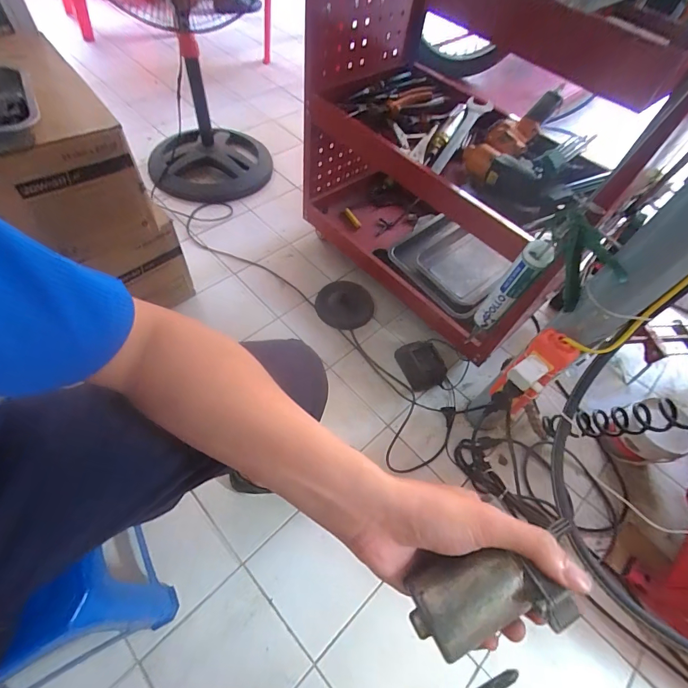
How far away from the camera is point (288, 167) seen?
1.229 meters

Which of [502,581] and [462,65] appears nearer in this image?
[502,581]

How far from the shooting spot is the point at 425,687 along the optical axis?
611mm

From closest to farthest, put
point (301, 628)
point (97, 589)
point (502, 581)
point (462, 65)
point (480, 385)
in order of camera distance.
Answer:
point (502, 581)
point (97, 589)
point (301, 628)
point (480, 385)
point (462, 65)

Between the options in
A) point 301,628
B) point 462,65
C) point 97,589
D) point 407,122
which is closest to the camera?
point 97,589

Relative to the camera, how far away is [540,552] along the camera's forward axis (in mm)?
220

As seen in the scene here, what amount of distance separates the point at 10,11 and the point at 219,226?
0.544 metres

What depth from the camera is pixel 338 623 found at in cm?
65.3

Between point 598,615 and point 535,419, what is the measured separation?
0.358 meters

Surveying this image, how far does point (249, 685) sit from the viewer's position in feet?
1.978

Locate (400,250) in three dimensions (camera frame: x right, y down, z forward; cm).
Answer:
(15.8, -26.2, 105.5)

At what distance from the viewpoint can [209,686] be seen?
59.8 cm

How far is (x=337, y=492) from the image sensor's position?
0.255 m

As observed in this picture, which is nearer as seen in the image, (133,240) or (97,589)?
(97,589)

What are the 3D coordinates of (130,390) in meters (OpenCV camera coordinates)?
(-0.174, 0.038, 0.307)

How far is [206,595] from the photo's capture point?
2.159ft

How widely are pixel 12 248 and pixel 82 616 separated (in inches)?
18.57

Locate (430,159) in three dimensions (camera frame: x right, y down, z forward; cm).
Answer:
(18.2, -38.7, 79.3)

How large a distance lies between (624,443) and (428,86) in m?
0.884

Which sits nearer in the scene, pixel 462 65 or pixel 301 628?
pixel 301 628

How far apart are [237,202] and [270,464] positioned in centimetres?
104.0

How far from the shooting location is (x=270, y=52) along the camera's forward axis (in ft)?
4.936

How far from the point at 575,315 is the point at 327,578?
60.5 cm
